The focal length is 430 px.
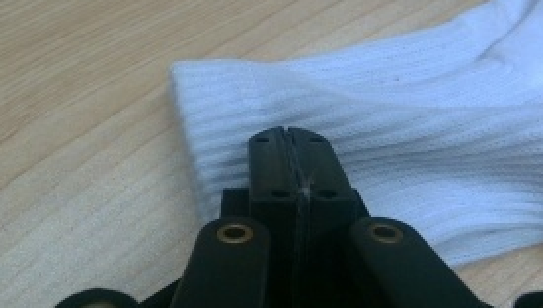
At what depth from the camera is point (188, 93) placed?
4.34 inches

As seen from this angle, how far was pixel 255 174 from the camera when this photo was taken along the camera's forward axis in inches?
3.35

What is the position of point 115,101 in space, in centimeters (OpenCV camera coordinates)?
(-5.0, -1.7, 13.4)

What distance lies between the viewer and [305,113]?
0.111 meters

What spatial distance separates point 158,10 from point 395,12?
8.3 centimetres

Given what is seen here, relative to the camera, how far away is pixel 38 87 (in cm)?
13.6

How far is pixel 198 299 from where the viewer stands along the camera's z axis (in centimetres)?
5.7

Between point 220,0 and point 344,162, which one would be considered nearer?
point 344,162

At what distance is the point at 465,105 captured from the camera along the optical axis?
118mm

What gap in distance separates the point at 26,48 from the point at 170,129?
0.204ft

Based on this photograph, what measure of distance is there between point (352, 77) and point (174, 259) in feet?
0.238

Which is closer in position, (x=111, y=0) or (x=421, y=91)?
(x=421, y=91)

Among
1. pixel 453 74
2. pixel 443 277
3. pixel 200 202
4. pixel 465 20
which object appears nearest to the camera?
pixel 443 277

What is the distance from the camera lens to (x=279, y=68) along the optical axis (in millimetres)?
125

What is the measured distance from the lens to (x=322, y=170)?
0.283 ft

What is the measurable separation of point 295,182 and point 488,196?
0.052 m

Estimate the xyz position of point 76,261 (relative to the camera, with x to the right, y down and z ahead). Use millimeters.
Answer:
(-53, 29, 112)

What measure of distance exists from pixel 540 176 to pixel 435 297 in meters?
0.063

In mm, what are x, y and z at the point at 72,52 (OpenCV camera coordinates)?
(-68, -35, 142)

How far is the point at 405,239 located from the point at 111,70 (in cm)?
10.9

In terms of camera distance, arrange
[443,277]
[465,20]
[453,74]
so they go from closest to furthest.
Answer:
[443,277] < [453,74] < [465,20]

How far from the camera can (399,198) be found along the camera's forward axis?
104 millimetres

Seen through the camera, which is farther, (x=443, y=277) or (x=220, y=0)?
(x=220, y=0)
